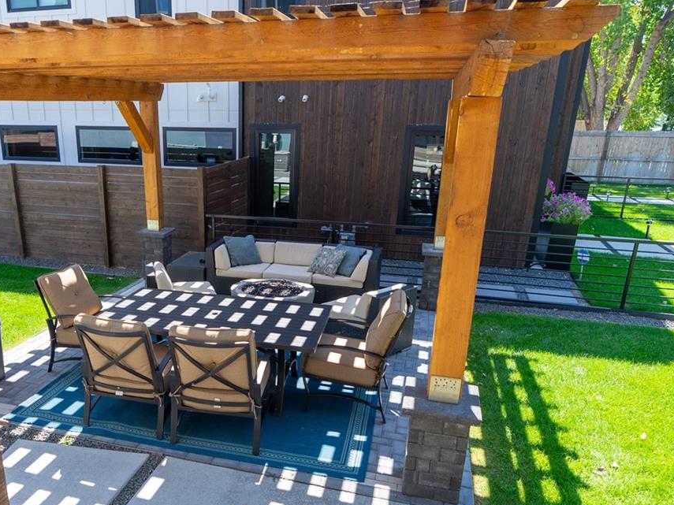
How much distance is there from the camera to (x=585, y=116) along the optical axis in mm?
24838

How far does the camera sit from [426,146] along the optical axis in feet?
32.9

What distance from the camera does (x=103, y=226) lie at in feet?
28.8

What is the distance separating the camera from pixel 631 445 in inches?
196

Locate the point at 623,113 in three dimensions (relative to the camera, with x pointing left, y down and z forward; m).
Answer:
(-9.84, -4.82, 22.06)

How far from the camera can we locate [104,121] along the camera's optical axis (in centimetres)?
1057

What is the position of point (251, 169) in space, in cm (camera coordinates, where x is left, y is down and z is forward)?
(168, -155, 1036)

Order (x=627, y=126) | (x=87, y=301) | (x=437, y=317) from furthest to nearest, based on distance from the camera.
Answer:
1. (x=627, y=126)
2. (x=87, y=301)
3. (x=437, y=317)

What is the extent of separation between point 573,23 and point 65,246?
8.40 m

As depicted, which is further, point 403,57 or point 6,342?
point 6,342

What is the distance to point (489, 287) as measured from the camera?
29.7 ft

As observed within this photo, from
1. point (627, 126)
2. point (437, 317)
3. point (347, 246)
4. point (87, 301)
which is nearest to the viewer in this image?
point (437, 317)

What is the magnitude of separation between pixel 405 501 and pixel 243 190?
7.23m

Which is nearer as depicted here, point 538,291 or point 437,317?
point 437,317

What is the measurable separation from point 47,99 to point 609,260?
965 cm

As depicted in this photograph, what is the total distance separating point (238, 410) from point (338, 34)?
281 cm

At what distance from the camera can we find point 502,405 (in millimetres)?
5509

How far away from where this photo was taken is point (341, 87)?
32.3ft

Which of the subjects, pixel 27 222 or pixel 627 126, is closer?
pixel 27 222

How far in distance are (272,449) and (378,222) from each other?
6336 mm

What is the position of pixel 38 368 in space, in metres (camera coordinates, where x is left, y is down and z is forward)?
(3.22, 1.25, 5.34)

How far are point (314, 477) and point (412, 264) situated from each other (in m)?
6.38

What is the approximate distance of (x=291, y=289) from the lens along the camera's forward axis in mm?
6716
